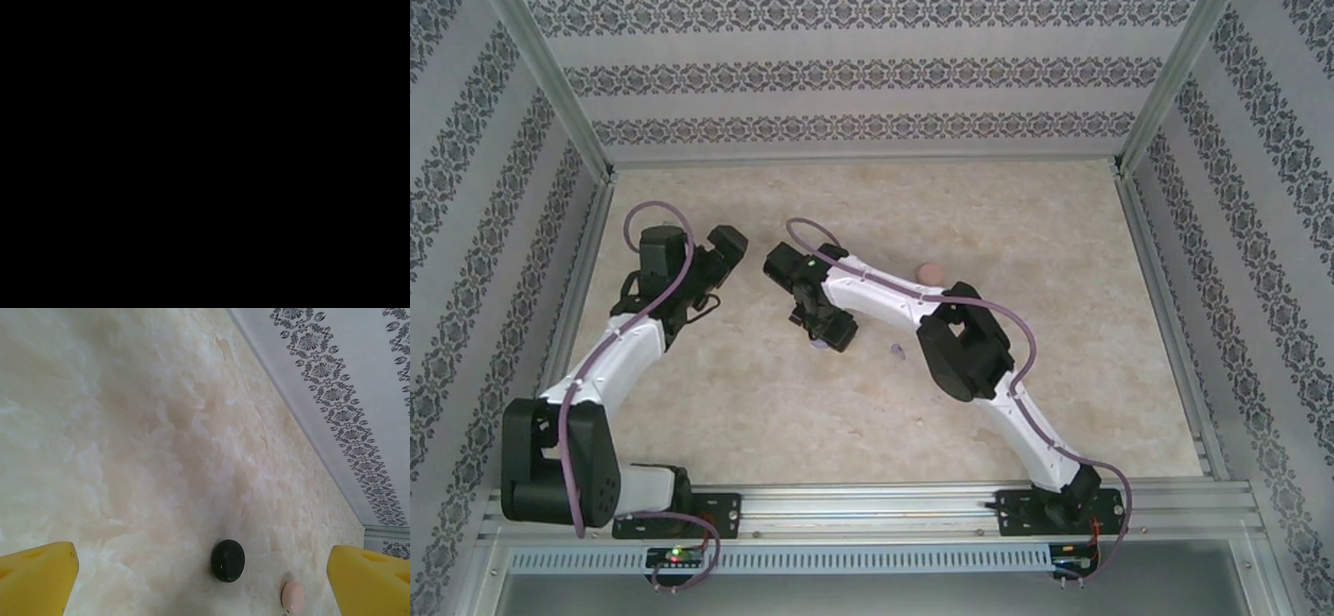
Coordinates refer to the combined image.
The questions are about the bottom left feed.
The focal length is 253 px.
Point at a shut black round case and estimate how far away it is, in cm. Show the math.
Position in the image: (228, 560)
Edge pixels: (227, 539), (227, 582)
Apparent size = 582 − 539 = 43 px
Real size ≈ 4.7 cm
Depth = focal length × real size ÷ apparent size = 253 × 4.7 ÷ 43 = 27.7 cm
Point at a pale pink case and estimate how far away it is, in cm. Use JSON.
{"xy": [293, 595], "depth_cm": 39.2}
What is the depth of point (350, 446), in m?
0.562
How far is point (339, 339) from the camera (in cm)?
38.7
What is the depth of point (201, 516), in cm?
29.6
